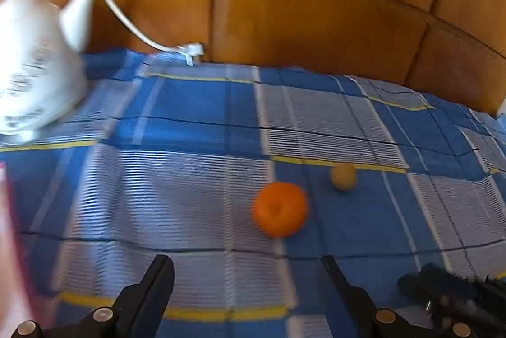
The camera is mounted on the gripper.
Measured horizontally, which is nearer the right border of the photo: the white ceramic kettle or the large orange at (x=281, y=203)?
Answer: the large orange
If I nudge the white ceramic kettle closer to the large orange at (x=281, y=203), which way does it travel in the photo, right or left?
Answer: right
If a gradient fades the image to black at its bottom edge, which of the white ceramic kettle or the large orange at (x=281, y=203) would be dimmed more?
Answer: the large orange
